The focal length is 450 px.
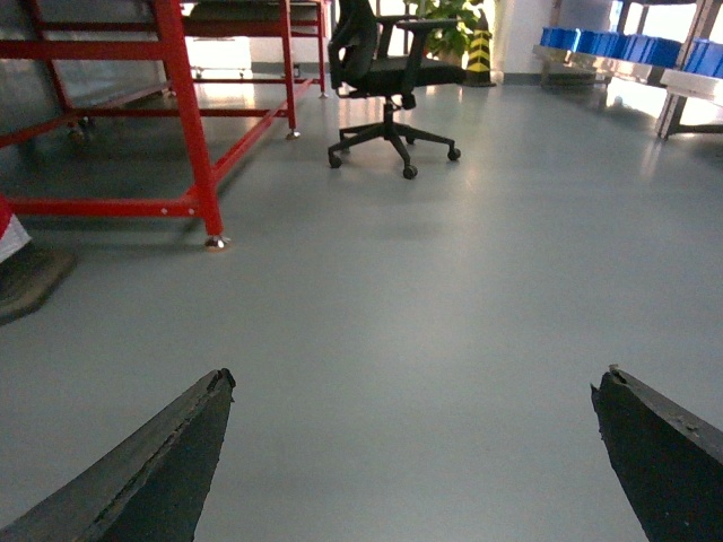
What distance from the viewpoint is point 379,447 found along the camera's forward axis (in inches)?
30.91

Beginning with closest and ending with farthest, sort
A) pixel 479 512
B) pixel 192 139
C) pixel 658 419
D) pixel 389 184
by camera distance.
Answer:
1. pixel 658 419
2. pixel 479 512
3. pixel 192 139
4. pixel 389 184

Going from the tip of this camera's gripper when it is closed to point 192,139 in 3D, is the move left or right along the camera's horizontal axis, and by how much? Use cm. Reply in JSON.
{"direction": "left", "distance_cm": 48.8}

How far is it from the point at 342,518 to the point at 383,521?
2.40 inches

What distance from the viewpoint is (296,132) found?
8.517ft

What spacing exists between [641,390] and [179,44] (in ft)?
4.227

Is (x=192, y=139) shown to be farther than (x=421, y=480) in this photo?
Yes

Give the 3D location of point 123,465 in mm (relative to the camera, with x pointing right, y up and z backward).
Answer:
(-39, -29, -71)

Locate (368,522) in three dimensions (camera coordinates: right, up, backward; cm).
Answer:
(0.1, -36.2, -67.5)

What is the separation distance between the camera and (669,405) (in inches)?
3.30

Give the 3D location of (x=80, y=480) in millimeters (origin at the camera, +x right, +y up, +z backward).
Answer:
(-44, -31, -70)

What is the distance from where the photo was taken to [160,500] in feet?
0.250

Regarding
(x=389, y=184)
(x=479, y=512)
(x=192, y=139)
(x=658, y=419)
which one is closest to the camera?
(x=658, y=419)

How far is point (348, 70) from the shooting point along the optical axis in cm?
187.1

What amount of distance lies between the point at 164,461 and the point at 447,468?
752mm

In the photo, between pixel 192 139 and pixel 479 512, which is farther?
pixel 192 139

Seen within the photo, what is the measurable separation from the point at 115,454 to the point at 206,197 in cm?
134.7

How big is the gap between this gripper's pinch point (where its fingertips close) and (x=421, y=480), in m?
0.704

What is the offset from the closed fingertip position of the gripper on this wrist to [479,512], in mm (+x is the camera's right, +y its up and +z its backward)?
(160, -330, -586)

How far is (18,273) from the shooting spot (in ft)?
3.936

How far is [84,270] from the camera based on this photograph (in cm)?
129.4

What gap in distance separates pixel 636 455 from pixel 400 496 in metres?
0.694

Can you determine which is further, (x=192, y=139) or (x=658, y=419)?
(x=192, y=139)

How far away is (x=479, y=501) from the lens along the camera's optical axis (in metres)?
0.701

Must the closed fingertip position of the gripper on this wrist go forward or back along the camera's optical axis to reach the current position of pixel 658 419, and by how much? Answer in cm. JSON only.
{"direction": "back", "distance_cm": 2.2}

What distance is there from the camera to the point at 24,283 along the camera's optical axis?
3.844 ft

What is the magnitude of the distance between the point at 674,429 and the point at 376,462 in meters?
0.741
